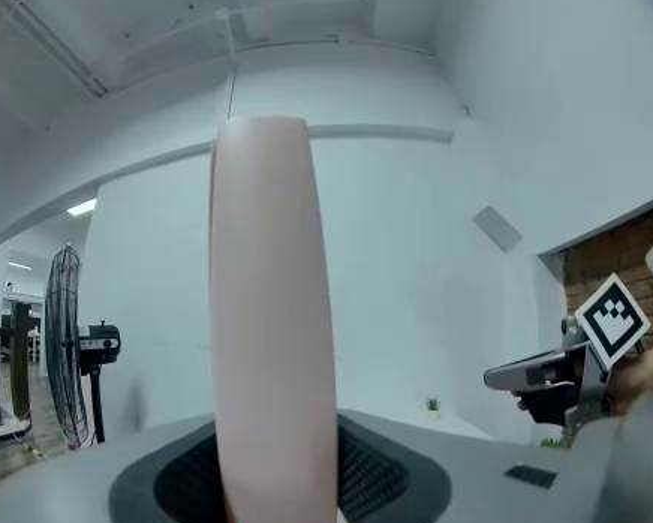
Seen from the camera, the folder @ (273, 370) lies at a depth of 0.076 meters.
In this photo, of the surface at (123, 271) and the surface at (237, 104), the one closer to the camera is the surface at (123, 271).
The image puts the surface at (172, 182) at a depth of 1.084 meters.
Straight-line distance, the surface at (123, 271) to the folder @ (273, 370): 1.350 meters.
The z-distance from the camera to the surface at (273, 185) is 0.097 meters.
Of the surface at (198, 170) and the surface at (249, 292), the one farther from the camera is the surface at (198, 170).
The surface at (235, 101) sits 1.210 meters from the camera.
